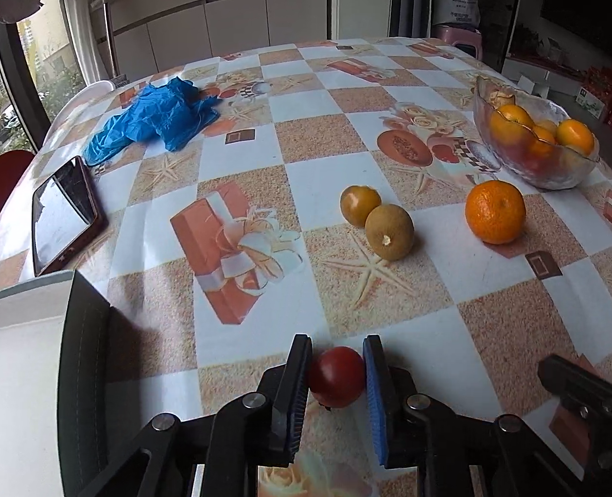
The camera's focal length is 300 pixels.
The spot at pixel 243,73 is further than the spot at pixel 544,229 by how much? The gap is 19 cm.
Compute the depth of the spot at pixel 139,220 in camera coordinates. 19 cm from the camera.
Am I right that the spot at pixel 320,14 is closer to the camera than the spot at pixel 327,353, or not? No
